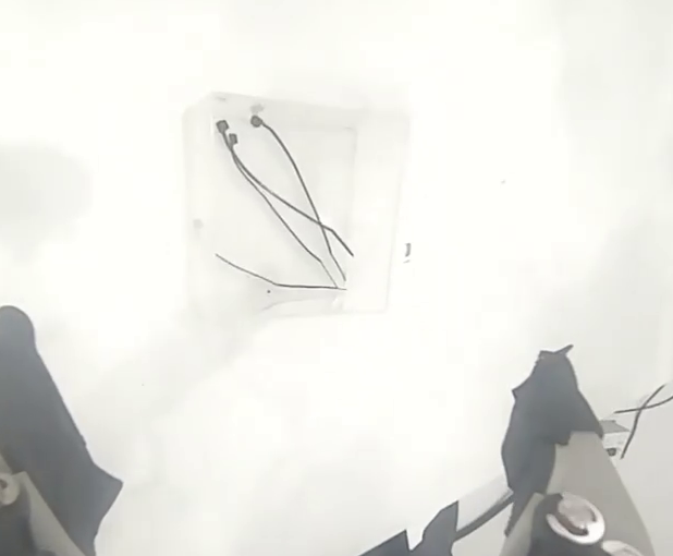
**What is the depth value of the surface at (x=168, y=341), in inches? Answer in JSON.**
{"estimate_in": 9.5}

**Does the gap between the lens and the surface at (x=554, y=396) exceed 2 in? Answer in JSON.**
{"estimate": true}

**Say the depth of the surface at (x=641, y=206). Give it in inches. Answer in JSON.**
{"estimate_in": 15.2}

**Which is nearer in depth, the surface at (x=117, y=542) or the surface at (x=637, y=224)? Answer in JSON.**
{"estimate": "surface at (x=117, y=542)"}

**Find the distance between the surface at (x=594, y=220) and the camera. Give it in inches. Answer in JSON.**
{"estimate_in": 14.4}

**How far is the surface at (x=641, y=206) to the surface at (x=594, y=220), in inches? Answer in JSON.**
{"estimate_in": 1.9}

**From the camera, how far is the surface at (x=231, y=500), in inches? Answer in JSON.**
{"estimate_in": 10.8}

